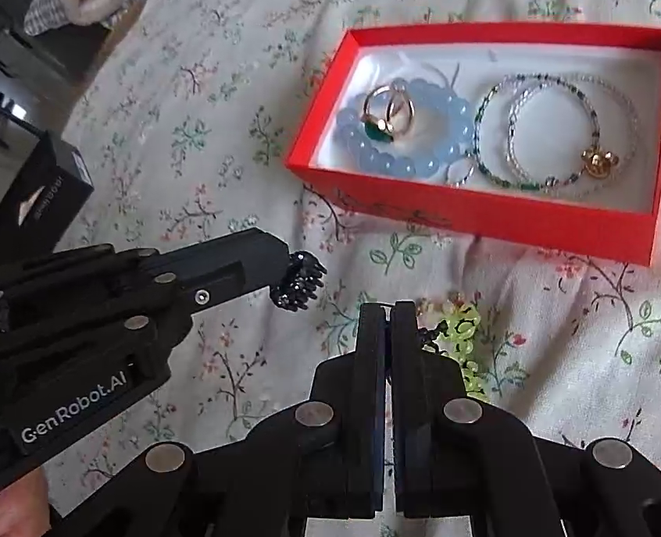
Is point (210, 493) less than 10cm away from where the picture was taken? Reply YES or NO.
YES
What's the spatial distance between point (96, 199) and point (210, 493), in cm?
43.1cm
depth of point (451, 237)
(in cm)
24.1cm
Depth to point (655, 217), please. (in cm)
13.6cm
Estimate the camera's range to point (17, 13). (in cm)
107.6cm
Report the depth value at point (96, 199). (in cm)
43.3cm
